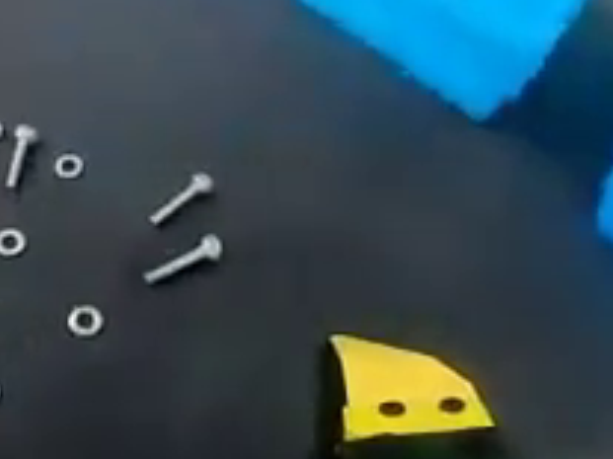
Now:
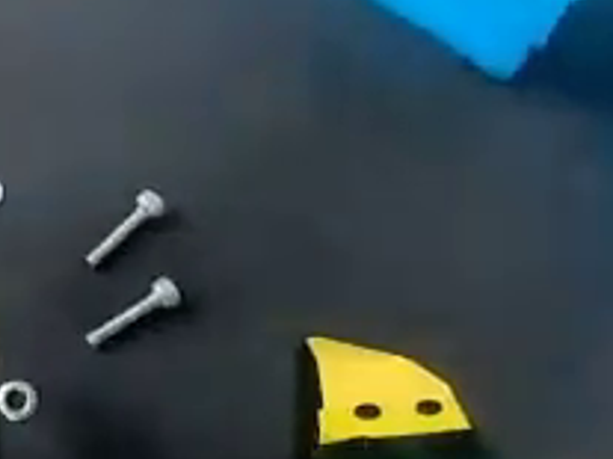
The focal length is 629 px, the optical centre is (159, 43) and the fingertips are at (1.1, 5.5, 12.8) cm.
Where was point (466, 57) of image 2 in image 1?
[452, 103]
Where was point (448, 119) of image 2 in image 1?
[436, 153]
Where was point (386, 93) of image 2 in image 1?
[386, 127]
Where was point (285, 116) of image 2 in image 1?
[304, 140]
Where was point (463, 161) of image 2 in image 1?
[444, 182]
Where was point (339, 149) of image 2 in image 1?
[345, 164]
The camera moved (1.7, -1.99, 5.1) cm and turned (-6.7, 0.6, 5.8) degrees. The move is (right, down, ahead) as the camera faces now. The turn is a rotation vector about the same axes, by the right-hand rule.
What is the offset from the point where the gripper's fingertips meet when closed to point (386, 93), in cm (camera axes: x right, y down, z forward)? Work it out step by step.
In image 1: (386, 127)
Lens distortion: significant, but it mostly cancels in the depth
With the camera's turn undone = (386, 127) rotated by (6.7, -0.6, -5.8) degrees = (381, 30)
Disparity in y = 30 - 93 = -63 px
Pixels from centre = 30 - 43 = -13 px
Depth = (focal length * move down - pixels from centre * move ahead) / disparity = (629 * (-1.99) - (-13) * 5.1) / (-63) = (-1251.71 - (-66.3)) / (-63) = -1185.41 / (-63) = 18.8 cm
Right of the camera ≈ 7.1 cm
Down from the camera ≈ 1.6 cm
From the fingertips = (right, down, depth) - fingertips = (7.1, 1.6, 18.8) - (1.1, 5.5, 12.8) = (6.0, -3.9, 6.0) cm
Would closing now pinch that exact spot? no
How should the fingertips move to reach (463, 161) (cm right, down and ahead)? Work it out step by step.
In image 1: (444, 182)
Lens distortion: significant, but it mostly cancels in the depth
With the camera's turn undone = (444, 182) rotated by (6.7, -0.6, -5.8) degrees = (440, 78)
Disparity in y = 78 - 161 = -83 px
Pixels from centre = 78 - 43 = 35 px
Depth = (focal length * move down - pixels from centre * move ahead) / disparity = (629 * (-1.99) - 35 * 5.1) / (-83) = (-1251.71 - 178.5) / (-83) = -1430.21 / (-83) = 17.2 cm
Right of the camera ≈ 9.2 cm
Down from the camera ≈ 3.6 cm
From the fingertips = (right, down, depth) - fingertips = (9.2, 3.6, 17.2) - (1.1, 5.5, 12.8) = (8.1, -1.9, 4.4) cm
Would closing now pinch that exact spot? no
